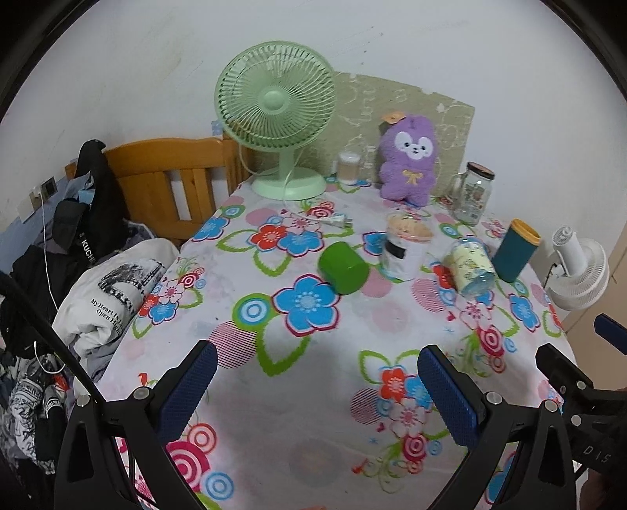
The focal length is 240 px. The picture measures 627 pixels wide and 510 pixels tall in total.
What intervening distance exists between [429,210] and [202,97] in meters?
0.660

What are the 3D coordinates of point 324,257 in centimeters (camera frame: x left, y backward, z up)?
(-1.1, -29.8, 2.0)

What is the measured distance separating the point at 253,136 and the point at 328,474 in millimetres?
482

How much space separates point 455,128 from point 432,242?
34.6 centimetres

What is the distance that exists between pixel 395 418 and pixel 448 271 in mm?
256

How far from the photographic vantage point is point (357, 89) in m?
0.442

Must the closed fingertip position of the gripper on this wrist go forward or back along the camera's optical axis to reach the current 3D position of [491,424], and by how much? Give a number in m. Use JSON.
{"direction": "back", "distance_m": 0.082}

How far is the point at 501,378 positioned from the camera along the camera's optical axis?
8.45 inches

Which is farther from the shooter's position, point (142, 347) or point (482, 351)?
point (482, 351)

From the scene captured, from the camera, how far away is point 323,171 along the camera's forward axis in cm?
60.3

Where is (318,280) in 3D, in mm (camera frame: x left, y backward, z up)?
(-3, -323, -9)

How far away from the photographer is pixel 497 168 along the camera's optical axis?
0.495 meters

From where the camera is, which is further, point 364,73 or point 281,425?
point 364,73

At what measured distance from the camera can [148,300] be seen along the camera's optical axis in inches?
10.69

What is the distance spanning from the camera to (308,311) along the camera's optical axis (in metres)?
0.284

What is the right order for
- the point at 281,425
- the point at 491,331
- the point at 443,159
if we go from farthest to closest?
the point at 443,159, the point at 491,331, the point at 281,425

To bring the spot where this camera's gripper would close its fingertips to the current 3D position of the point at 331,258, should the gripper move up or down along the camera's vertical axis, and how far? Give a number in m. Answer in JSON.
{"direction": "up", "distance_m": 0.053}

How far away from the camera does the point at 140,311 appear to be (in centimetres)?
25.6

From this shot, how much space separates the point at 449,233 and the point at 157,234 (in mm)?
938

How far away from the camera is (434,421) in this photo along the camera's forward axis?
18.7cm

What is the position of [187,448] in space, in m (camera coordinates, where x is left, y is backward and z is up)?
(0.118, -0.153, -0.159)

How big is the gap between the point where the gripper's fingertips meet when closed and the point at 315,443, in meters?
0.123

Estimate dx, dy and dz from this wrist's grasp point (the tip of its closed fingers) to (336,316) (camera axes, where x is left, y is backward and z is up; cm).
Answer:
(-2.4, -15.1, -1.5)

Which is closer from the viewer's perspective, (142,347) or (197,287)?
(142,347)

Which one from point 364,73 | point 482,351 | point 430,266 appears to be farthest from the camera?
point 364,73

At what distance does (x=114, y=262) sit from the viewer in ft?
1.507

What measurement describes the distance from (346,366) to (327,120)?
15.46 inches
